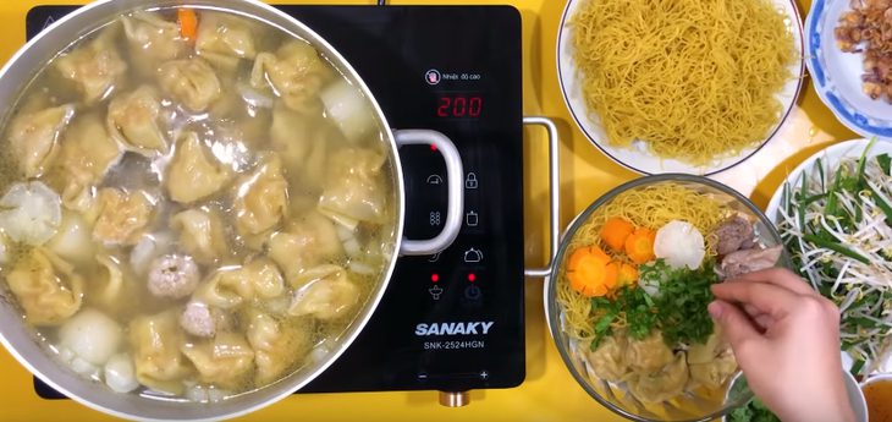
How far back from the lens is point (862, 253)?

Around 841 mm.

How far back from the lens is point (412, 102)?

Around 796 mm.

How far back from the lens is the cooktop control panel?

Around 799 mm.

How far back from the lens is point (37, 75)?

Around 705 mm.

How far back from the lens is point (653, 196)?

Around 826 mm.

How far off is point (37, 75) from the cooktop control panel at (485, 256)?

I'd say 330 mm.

How far are point (653, 196) and point (412, 102) from each other?

I get 195 mm.

